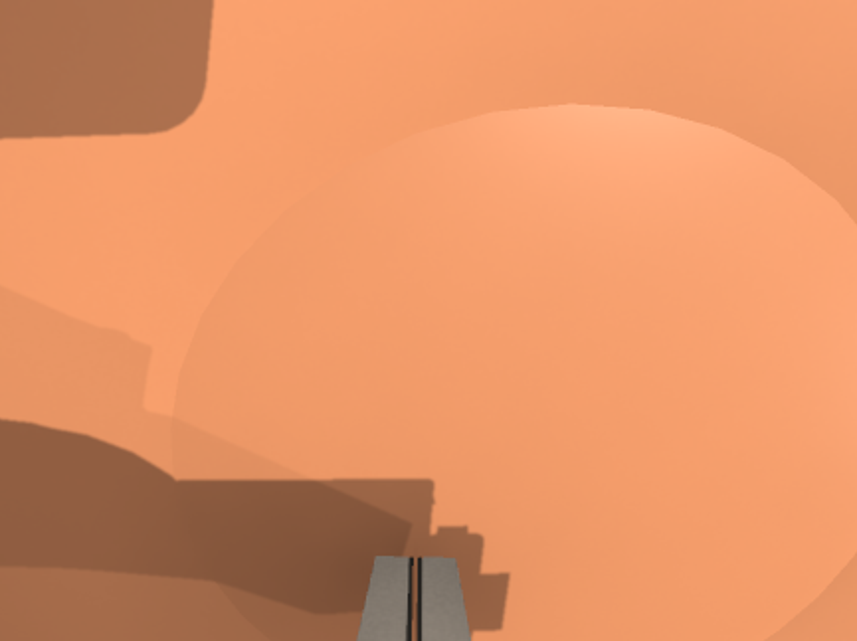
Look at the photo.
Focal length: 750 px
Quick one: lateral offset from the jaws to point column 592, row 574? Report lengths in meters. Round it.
About 0.03 m right.
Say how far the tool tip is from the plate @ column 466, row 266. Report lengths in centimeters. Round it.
My estimate: 6 cm.
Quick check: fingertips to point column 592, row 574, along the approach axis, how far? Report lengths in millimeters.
Approx. 6 mm.
